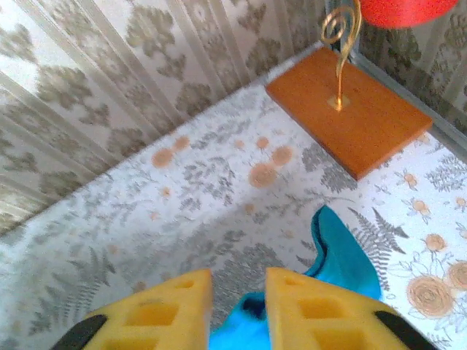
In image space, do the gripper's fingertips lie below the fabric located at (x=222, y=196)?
Yes.
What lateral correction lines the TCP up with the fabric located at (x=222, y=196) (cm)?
1.7 cm left.
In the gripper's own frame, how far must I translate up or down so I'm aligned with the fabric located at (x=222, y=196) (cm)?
13.4 cm down.
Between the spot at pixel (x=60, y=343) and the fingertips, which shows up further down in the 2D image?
The spot at pixel (x=60, y=343).
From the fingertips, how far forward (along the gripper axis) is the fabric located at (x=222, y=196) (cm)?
About 29.5 cm.
